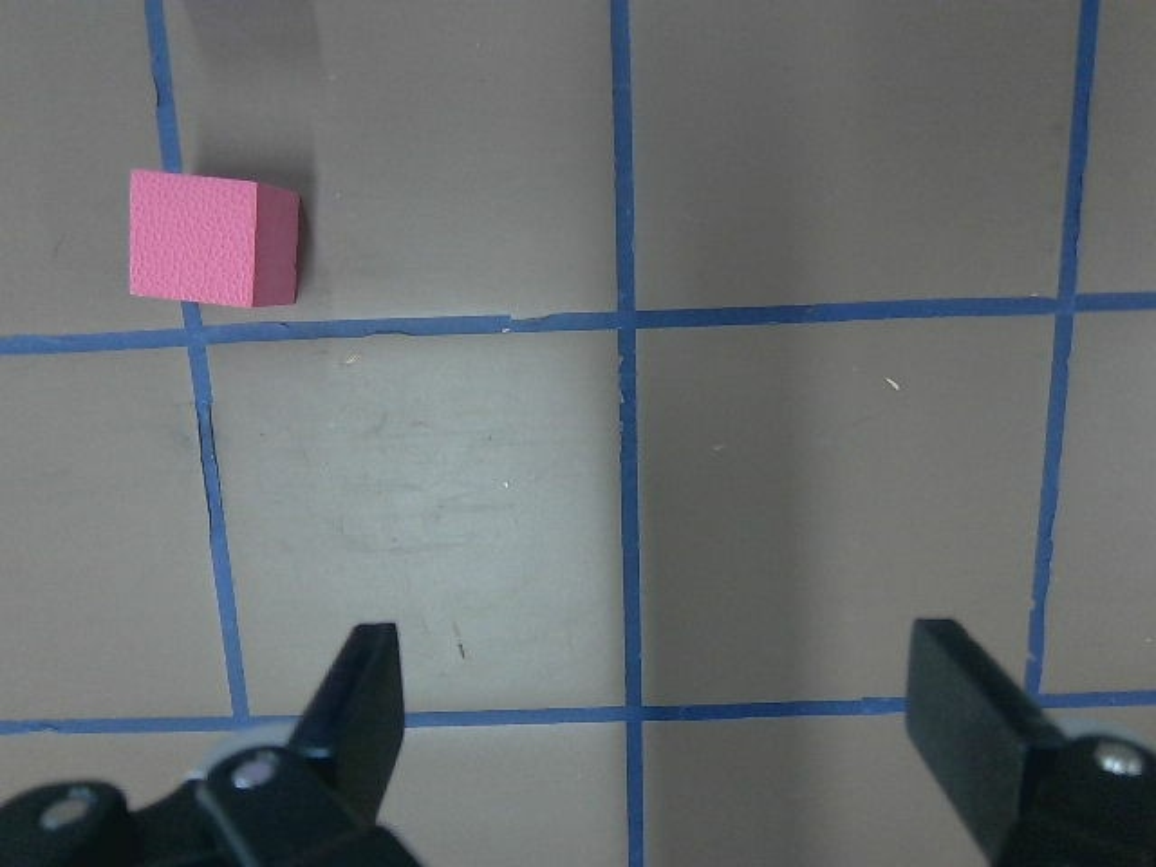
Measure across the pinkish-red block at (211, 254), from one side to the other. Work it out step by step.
Real size ≈ 5.8 cm
Edges: (206, 303), (219, 179)
Size in pixels = √((219 - 206)² + (303 - 179)²) = 125 px
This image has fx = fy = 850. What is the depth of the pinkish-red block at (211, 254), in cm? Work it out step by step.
Distance = focal length × real size / size in pixels = 850 × 5.8 / 125 = 39.4 cm
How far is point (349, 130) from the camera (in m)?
0.45
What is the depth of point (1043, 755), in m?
0.11
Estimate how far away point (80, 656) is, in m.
0.51
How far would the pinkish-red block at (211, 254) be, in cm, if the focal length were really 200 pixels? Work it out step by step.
Distance = focal length × real size / size in pixels = 200 × 5.8 / 125 = 9.3 cm
